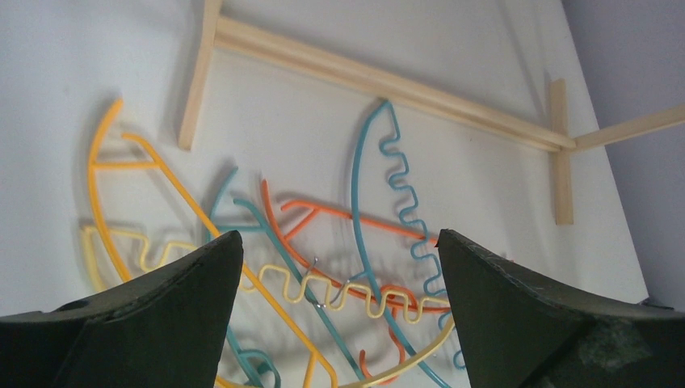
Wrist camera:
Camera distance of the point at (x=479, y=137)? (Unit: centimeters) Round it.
55 cm or so.
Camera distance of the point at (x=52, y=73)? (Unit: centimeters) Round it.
33 cm or so.
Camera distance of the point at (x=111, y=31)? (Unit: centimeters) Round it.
36 cm or so.
